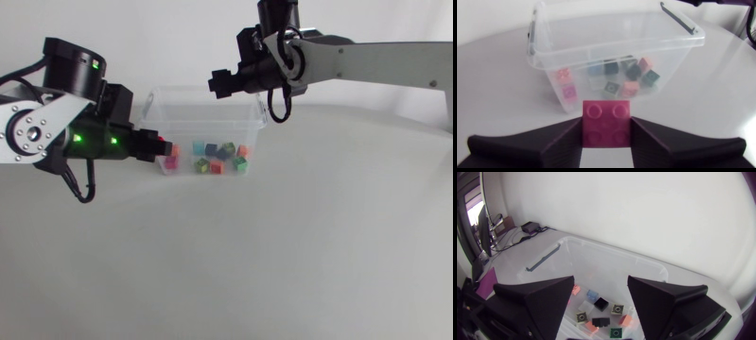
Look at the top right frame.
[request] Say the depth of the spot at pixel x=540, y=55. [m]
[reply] Roughly 0.164 m
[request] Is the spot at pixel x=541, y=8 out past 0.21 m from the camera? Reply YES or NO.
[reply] YES
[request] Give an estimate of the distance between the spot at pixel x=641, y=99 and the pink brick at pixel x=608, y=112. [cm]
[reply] Roughly 26.2 cm
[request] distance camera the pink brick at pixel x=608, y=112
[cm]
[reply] Roughly 10.3 cm
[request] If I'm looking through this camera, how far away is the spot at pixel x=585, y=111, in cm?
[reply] Roughly 10.2 cm
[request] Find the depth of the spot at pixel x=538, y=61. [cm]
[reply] Roughly 16.5 cm
